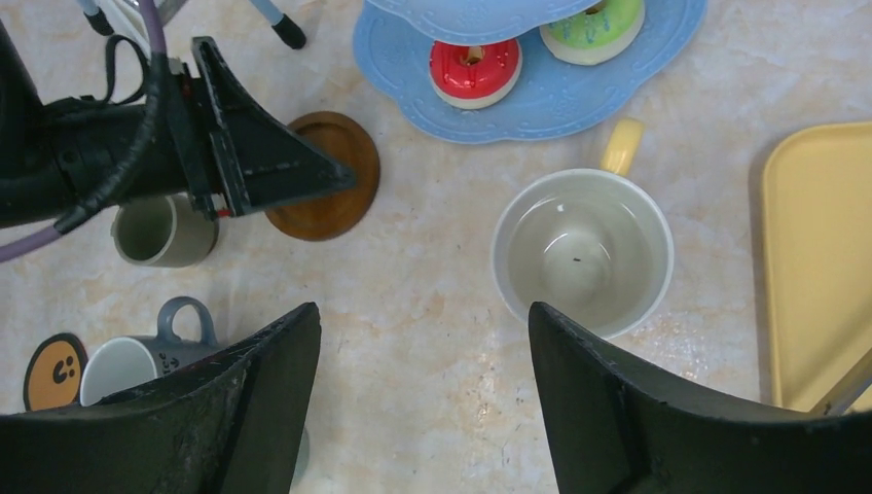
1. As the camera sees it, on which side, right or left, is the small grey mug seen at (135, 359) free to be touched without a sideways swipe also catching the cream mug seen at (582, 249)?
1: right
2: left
2
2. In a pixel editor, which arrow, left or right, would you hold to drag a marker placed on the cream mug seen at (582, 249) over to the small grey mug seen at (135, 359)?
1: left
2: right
1
